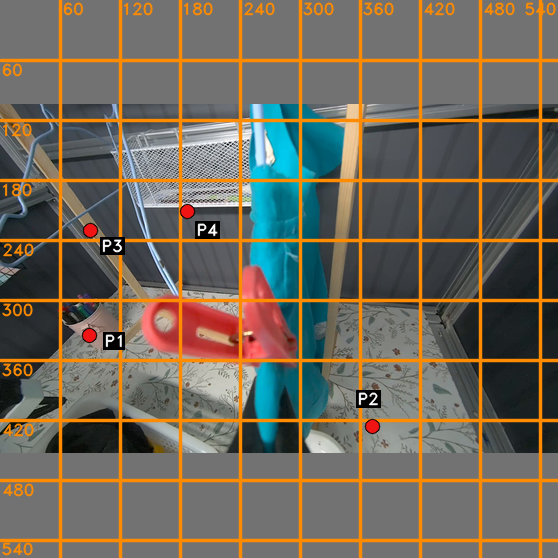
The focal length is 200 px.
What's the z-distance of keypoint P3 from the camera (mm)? Approximately 473 mm.
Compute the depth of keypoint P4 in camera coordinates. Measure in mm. Approximately 576 mm.
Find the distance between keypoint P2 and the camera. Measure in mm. Approximately 394 mm.
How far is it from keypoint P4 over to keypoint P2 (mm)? Approximately 669 mm.
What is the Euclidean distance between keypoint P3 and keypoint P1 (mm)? Approximately 298 mm.
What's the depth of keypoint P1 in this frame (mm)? Approximately 570 mm.
